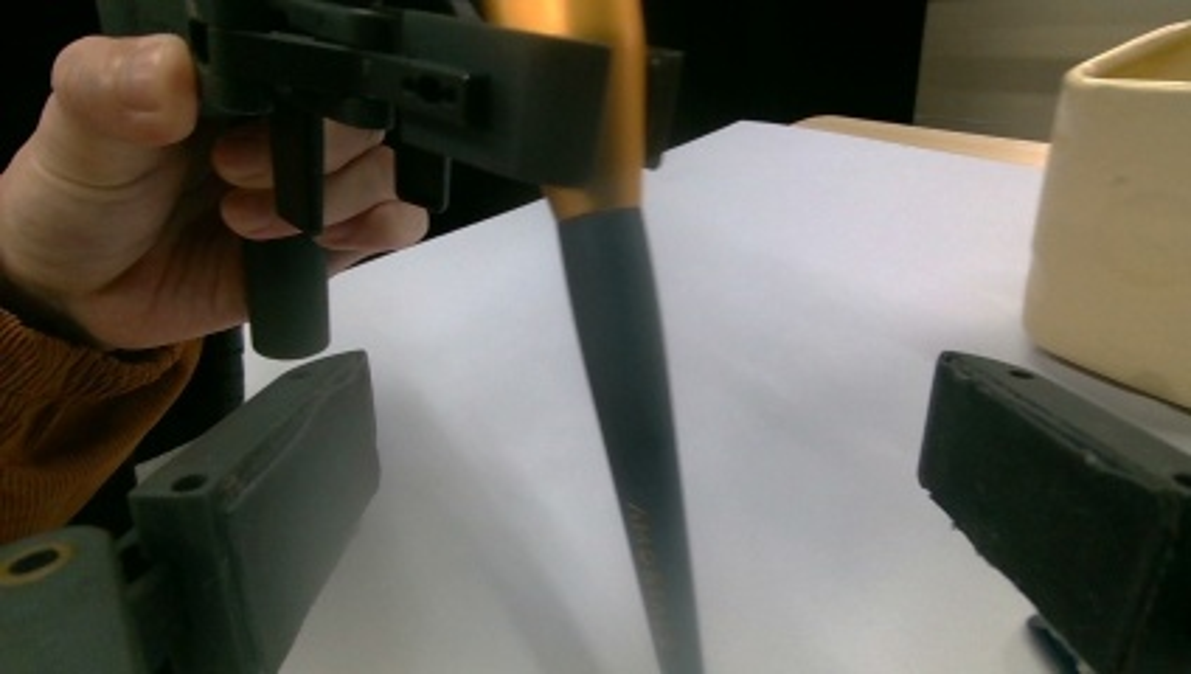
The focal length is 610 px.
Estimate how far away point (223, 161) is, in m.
0.154
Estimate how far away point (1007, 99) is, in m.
1.299
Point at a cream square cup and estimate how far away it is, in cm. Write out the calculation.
Position in the image: (1105, 315)
Opposite edges: (1106, 51), (1106, 377)
Size in the image = 377 - 51 = 326 px
True size: about 11.4 cm
Depth = focal length * true size / size in the image = 610 * 11.4 / 326 = 21.3 cm
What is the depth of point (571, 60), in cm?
9.5
